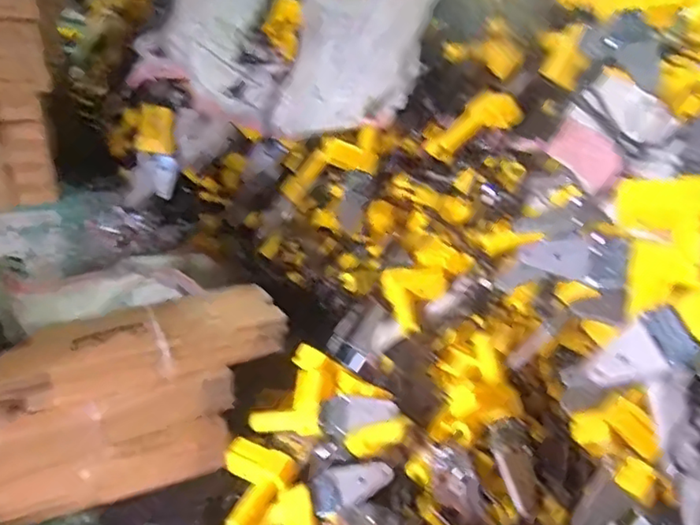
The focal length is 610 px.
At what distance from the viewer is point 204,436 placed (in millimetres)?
1100

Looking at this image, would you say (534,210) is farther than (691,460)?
Yes

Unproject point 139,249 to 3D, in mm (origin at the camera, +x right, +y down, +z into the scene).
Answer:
(-605, -37, 1749)

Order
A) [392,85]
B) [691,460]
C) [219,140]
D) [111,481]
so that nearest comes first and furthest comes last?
[691,460] → [111,481] → [392,85] → [219,140]

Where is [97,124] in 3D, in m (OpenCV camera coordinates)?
(-1.110, -0.604, 2.668)

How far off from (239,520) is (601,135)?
81.3 cm

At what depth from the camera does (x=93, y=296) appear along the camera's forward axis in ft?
3.91

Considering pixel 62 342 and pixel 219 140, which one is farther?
pixel 219 140

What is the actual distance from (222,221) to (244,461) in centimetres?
102.5

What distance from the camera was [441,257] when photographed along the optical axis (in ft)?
4.12

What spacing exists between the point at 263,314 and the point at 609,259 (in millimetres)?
603

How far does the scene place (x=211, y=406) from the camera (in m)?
1.10

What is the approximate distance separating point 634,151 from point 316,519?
75.3 centimetres

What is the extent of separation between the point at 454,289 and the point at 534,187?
0.838 ft

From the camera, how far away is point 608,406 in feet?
2.86

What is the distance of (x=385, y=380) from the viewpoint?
1.12 meters

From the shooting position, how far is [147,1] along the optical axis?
2329 mm

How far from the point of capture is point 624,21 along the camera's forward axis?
3.122 feet

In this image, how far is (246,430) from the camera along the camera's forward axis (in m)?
1.14

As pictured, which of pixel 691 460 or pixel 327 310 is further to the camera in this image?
pixel 327 310

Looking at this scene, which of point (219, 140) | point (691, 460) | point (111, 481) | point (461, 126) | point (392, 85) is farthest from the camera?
point (219, 140)

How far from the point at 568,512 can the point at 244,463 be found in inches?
20.47

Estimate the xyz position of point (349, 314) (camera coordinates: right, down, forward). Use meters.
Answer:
(-0.001, 0.106, 1.249)
